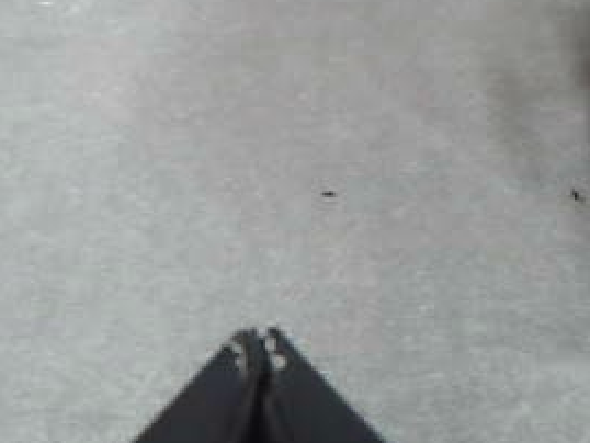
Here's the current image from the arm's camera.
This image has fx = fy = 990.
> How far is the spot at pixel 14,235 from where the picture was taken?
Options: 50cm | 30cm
30cm
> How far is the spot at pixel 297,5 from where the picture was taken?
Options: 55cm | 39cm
39cm
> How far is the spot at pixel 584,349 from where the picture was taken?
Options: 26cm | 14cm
26cm
